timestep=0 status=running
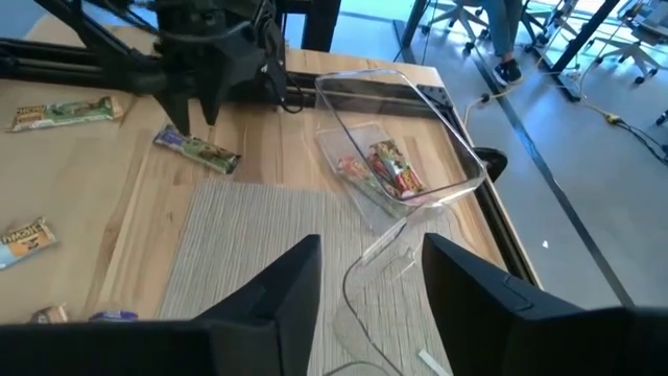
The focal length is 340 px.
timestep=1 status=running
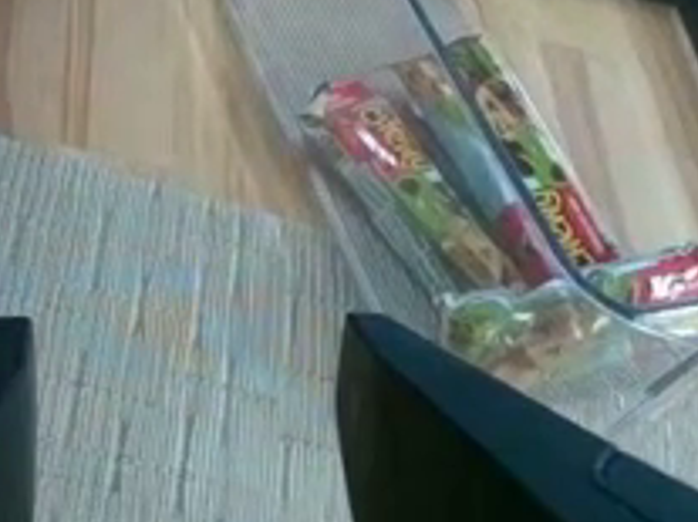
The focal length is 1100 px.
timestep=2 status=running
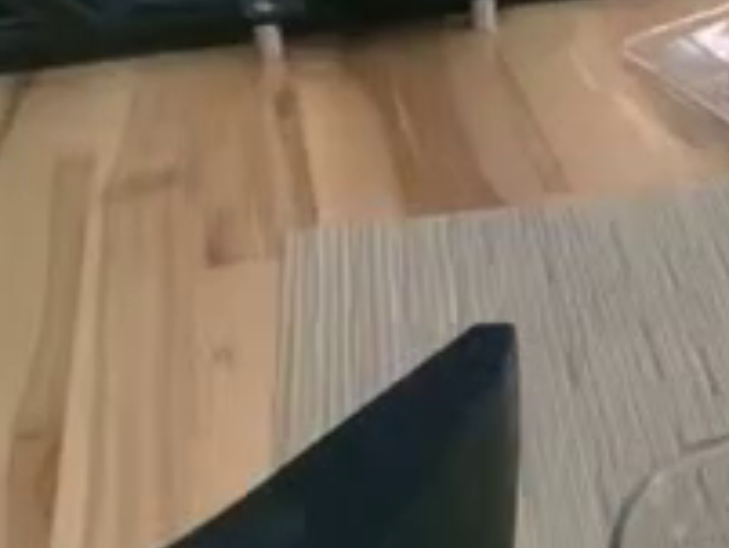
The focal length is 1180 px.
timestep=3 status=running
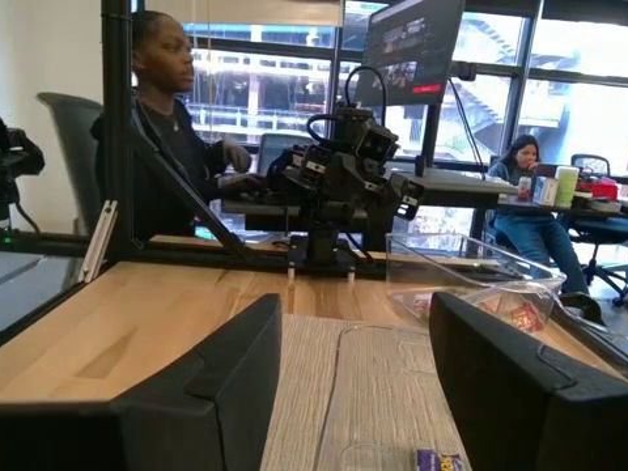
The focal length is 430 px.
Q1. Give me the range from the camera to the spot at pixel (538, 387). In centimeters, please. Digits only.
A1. 6.0

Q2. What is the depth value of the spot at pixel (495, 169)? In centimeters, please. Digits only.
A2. 281.3

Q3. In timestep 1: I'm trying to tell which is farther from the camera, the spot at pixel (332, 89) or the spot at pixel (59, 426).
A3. spot at pixel (332, 89)

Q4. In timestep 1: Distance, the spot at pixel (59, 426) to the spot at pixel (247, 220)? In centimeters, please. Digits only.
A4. 11.0

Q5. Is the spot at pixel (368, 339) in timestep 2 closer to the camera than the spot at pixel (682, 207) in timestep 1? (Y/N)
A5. Y

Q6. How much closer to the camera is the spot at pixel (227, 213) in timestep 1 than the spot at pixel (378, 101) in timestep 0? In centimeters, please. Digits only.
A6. 22.7

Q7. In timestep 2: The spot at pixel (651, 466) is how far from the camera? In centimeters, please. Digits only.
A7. 35.2

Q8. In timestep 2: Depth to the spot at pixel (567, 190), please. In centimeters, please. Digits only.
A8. 46.8

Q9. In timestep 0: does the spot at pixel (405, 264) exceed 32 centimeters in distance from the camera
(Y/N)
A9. Y

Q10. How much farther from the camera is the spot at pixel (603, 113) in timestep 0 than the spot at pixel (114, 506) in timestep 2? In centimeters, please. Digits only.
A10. 222.3

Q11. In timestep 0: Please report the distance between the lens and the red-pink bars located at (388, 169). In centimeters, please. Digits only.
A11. 49.4

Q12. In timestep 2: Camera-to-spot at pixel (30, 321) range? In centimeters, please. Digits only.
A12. 44.6

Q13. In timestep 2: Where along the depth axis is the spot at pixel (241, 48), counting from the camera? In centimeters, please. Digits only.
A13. 59.4

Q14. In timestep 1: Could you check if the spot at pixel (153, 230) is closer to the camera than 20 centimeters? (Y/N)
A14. N

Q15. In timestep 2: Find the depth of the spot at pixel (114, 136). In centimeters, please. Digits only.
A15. 54.0

